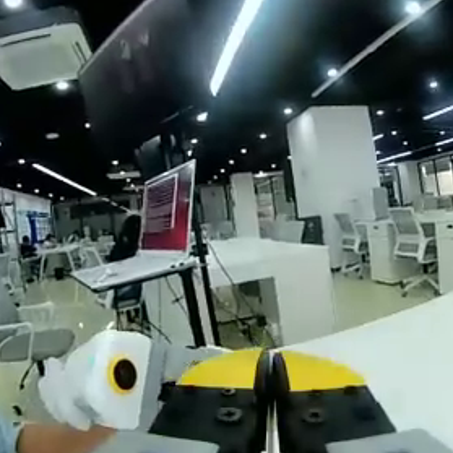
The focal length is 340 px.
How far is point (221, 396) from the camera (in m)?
0.084
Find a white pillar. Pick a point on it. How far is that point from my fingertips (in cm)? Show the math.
Where the fingertips would meet: at (299, 345), depth ≈ 12.8 cm
White pillar: at (328, 138), depth ≈ 473.3 cm
Ahead = object depth - fingertip depth = 473.3 - 12.8 = 460.5 cm
Right of the fingertips ≈ 80.3 cm
Down from the fingertips ≈ -99.1 cm
Straight-line distance = √(ahead² + right² + down²) = √(460.5² + 80.3² + (-99.1)²) = 477.8 cm
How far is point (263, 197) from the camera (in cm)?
542.9
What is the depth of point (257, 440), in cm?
6.9
